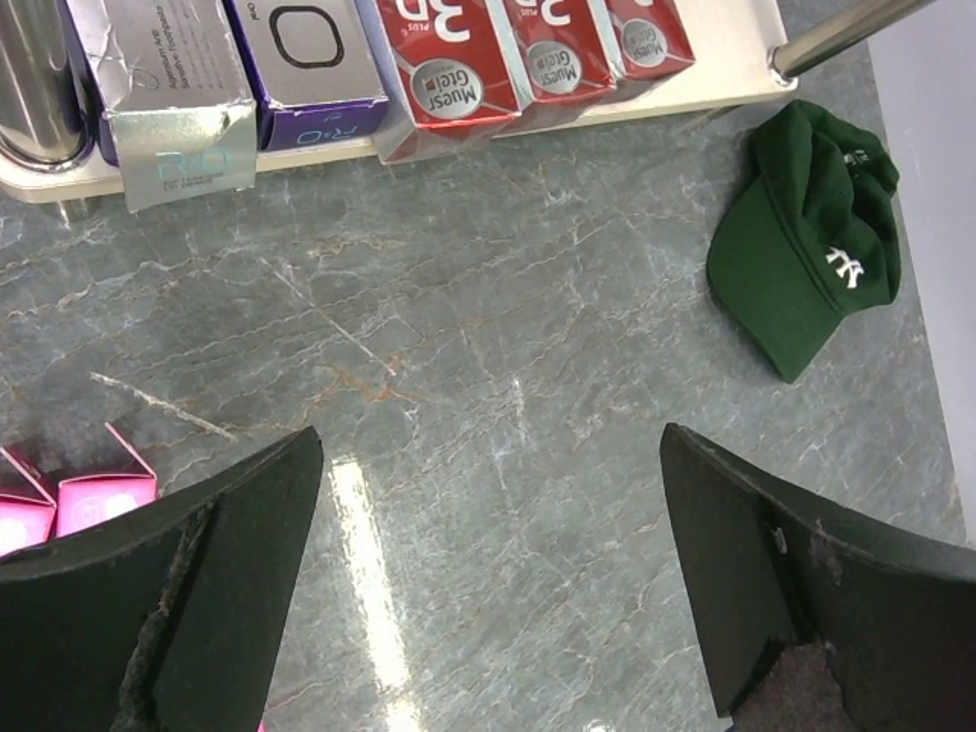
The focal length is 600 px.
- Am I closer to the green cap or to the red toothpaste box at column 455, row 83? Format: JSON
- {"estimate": "red toothpaste box"}
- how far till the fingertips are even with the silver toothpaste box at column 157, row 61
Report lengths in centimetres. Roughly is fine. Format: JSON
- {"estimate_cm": 12}
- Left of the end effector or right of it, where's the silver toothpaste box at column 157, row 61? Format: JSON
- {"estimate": "left"}
